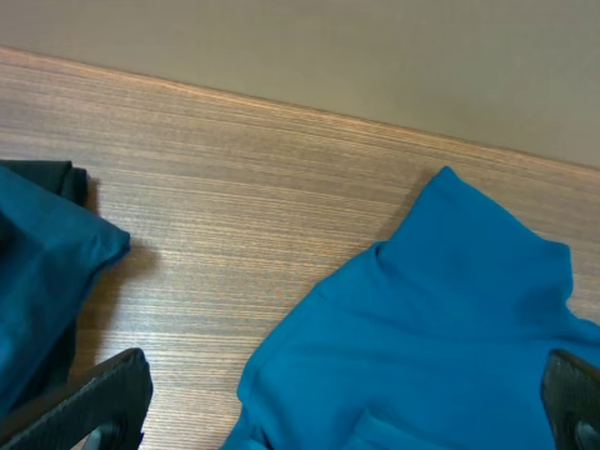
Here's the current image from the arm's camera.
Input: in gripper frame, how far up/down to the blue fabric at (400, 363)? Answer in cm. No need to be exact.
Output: 18 cm down
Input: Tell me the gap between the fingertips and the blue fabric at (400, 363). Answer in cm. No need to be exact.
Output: 26 cm
